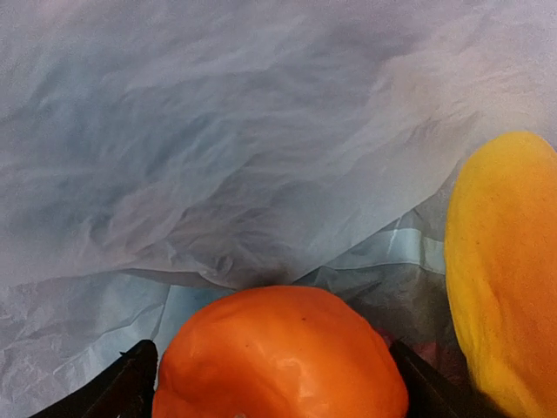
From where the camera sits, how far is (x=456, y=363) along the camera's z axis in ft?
0.264

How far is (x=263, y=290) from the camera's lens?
0.079 meters

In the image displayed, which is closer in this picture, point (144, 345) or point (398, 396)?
point (398, 396)

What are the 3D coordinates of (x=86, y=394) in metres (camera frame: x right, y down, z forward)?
(-0.047, 0.047, 0.055)

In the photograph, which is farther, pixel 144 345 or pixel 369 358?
pixel 144 345

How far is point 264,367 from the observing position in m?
0.065

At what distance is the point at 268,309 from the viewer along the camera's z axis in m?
0.072

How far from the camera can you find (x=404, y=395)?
0.064 meters

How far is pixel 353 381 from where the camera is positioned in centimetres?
6.1

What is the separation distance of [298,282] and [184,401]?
5.5 cm

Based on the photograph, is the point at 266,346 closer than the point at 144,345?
Yes

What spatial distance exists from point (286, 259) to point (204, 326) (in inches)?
1.40

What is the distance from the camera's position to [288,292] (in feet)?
0.257

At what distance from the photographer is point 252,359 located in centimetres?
6.6

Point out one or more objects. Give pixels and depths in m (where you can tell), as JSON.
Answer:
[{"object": "yellow mango-like fruit", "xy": [505, 261]}, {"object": "orange fruit", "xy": [278, 357], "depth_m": 0.064}]

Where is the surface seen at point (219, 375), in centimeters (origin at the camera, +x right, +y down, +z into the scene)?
(-1.3, 4.3, 6.8)

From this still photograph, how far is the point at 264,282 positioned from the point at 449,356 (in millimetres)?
72
